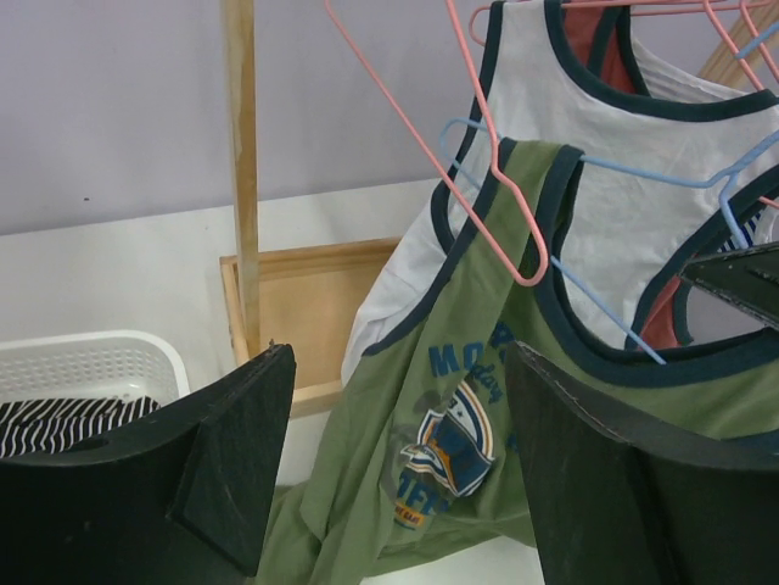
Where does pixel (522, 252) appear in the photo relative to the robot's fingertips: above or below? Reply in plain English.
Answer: Pixel (522, 252) appears above the robot's fingertips in the photo.
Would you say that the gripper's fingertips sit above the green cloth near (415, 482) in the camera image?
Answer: Yes.
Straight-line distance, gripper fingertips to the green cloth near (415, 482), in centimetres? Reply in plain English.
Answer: The straight-line distance between the gripper tips and the green cloth near (415, 482) is 35.6 cm.
